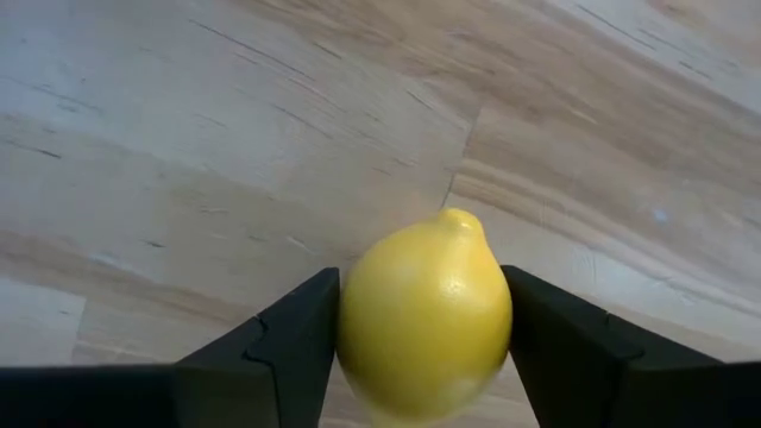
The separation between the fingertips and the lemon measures twenty-five millimetres.
